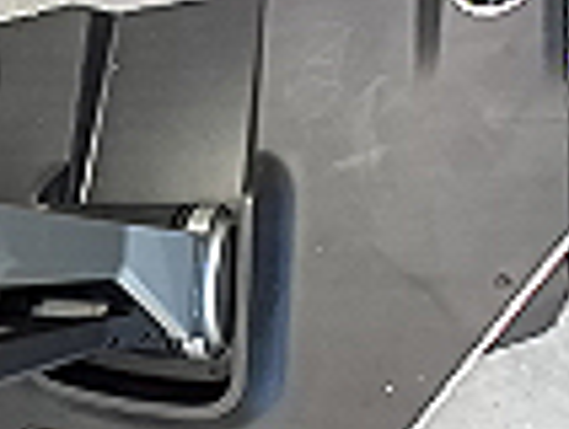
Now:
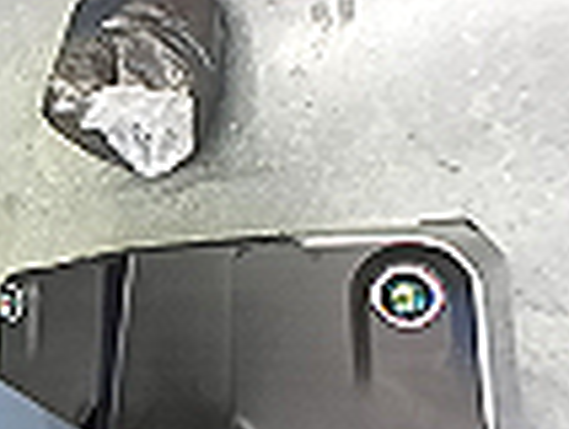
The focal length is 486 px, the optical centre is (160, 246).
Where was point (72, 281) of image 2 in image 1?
[42, 31]
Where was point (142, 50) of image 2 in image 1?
out of view
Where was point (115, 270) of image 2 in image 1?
[100, 20]
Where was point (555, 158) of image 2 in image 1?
out of view
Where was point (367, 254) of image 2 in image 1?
out of view
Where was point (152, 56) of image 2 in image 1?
out of view
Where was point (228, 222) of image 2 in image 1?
hidden
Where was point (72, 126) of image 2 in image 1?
out of view
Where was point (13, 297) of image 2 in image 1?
out of view
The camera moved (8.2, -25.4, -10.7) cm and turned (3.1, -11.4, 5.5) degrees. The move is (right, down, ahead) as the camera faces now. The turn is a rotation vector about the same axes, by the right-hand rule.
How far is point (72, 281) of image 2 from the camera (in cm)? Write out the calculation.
Same point in image 1: (42, 31)
Lens distortion: small
Without the rotation = (42, 31) rotated by (-3.1, 11.4, -5.5) degrees = (125, 75)
Shift in y = 75 - 281 = -206 px
Pixels from centre = 75 - 246 = -171 px
Depth = (focal length * move down - pixels from centre * move ahead) / shift = (486 * (-25.4) - (-171) * (-10.7)) / (-206) = (-12344.4 - 1829.7) / (-206) = -14174.1 / (-206) = 68.8 cm
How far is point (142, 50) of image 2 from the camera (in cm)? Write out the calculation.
Same point in image 1: out of view, so can't triangulate
Depth by eye ≈ 70.6 cm
